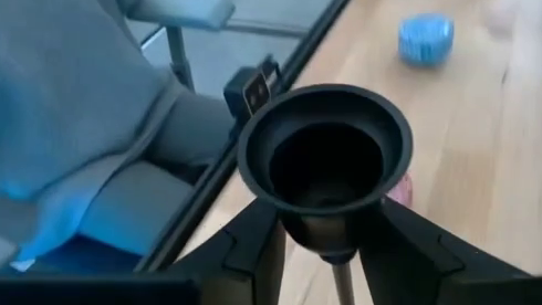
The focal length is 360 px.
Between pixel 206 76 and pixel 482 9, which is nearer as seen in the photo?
pixel 482 9

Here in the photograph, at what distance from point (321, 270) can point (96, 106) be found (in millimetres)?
532

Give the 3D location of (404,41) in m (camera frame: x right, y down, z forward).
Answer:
(0.157, -0.131, 0.408)

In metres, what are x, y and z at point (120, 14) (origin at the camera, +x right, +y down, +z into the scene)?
(-0.290, -0.266, 0.696)

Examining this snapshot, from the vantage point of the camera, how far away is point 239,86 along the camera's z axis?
1.212 ft

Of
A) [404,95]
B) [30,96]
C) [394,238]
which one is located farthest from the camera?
[30,96]

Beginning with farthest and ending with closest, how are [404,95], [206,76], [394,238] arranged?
[206,76], [404,95], [394,238]

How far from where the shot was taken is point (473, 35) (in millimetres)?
436

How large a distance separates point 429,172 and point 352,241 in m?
0.268

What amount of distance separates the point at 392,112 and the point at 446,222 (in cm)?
24.8

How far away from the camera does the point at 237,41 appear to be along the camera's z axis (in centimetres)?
206.6

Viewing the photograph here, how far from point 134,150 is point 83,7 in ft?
0.863

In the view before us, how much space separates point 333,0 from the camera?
0.558 metres

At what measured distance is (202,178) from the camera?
368mm

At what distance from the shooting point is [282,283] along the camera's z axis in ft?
0.942

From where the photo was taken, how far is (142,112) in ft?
2.362

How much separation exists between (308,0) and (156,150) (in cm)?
178.2

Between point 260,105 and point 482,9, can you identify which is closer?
point 260,105

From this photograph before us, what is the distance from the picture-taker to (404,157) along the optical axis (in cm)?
7.4

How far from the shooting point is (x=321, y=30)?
20.04 inches

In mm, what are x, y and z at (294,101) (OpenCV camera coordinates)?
(6, -13, 90)

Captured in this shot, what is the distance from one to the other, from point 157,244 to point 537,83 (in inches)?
16.44
